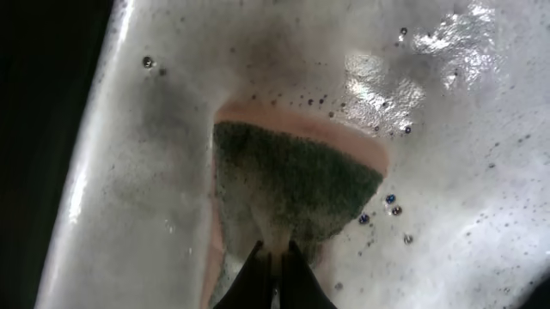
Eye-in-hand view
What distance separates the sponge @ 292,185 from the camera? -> Looks like 0.097 m.
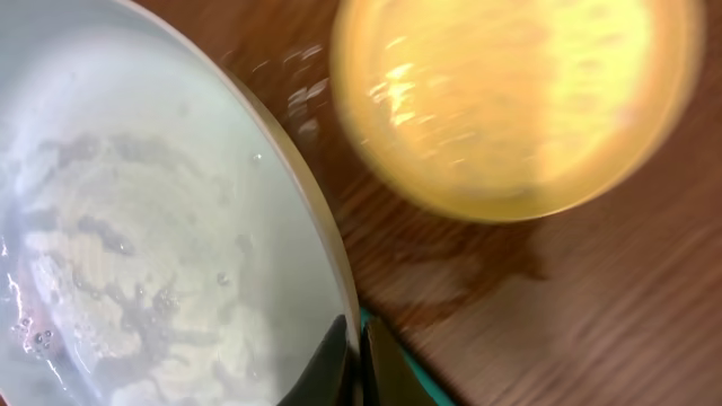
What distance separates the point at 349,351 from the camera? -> Looks like 0.078 m.
